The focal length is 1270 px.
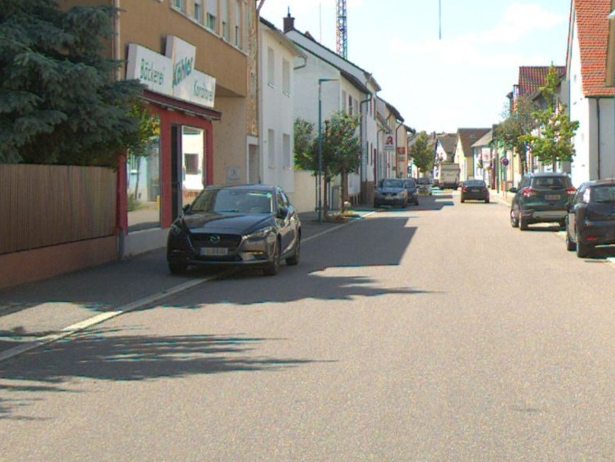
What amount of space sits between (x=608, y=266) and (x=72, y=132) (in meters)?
9.53

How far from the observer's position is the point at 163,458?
7.22m

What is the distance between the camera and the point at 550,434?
753 centimetres

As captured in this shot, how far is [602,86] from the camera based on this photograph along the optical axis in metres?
52.3

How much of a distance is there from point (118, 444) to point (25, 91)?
38.1 ft

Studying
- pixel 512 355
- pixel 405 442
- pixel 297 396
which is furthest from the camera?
pixel 512 355

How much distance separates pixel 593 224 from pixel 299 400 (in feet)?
57.0

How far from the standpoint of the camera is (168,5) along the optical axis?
29.5 m

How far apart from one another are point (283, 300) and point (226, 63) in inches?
842

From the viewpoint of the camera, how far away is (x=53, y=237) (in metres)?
20.8

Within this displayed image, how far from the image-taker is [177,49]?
94.9 ft

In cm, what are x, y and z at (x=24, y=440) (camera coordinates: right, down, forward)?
(-168, 120, 806)

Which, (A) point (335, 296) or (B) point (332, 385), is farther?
(A) point (335, 296)

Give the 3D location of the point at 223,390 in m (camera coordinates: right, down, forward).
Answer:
(-0.60, 1.11, 9.54)

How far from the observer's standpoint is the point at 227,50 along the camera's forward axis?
3733 cm

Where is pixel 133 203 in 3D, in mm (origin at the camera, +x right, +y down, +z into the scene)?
(-3683, -565, 28047)

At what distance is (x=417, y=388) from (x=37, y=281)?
11.8 meters

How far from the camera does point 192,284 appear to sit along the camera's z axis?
2005cm

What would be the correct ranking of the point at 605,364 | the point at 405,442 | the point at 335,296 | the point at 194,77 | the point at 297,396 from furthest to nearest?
the point at 194,77, the point at 335,296, the point at 605,364, the point at 297,396, the point at 405,442

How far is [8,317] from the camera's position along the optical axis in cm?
1503

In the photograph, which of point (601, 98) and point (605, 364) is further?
point (601, 98)

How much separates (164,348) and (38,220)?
827cm

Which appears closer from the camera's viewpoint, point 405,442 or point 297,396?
point 405,442
